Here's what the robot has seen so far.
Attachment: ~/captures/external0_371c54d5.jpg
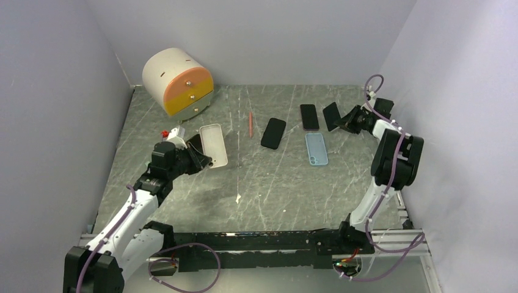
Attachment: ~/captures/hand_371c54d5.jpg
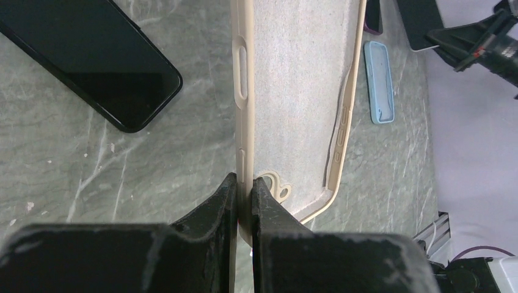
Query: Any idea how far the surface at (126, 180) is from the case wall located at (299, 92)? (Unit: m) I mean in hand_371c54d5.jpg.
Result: 0.175 m
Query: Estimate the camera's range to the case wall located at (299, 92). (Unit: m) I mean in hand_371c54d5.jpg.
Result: 0.129 m
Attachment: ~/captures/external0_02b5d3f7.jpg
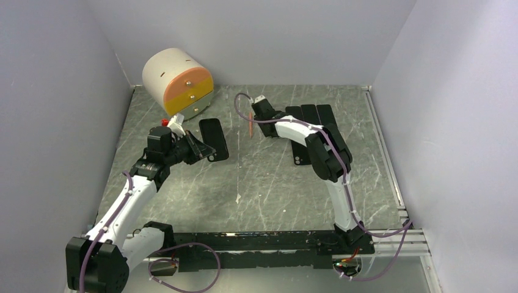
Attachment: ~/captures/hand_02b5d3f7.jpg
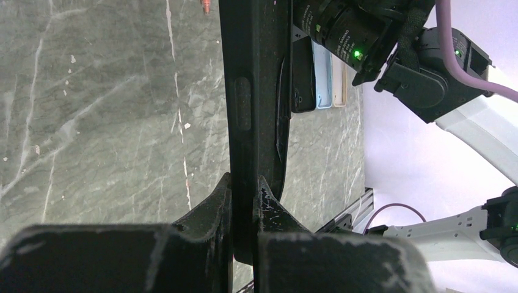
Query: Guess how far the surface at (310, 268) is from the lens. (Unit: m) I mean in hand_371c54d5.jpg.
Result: 0.032 m
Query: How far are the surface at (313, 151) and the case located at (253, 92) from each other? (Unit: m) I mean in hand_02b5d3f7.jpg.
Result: 0.474 m
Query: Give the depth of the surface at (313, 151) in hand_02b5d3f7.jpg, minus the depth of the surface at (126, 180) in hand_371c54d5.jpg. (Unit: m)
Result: 0.322 m
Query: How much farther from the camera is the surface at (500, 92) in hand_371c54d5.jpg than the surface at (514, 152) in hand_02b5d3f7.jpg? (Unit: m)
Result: 0.356 m
